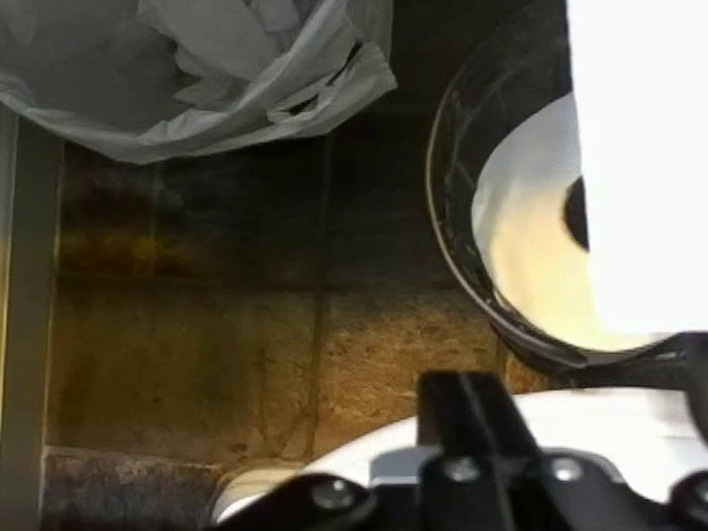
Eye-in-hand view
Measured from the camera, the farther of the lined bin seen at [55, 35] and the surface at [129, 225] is the surface at [129, 225].
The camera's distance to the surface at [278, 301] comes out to 76.9 centimetres.
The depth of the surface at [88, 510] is 78.2 centimetres.
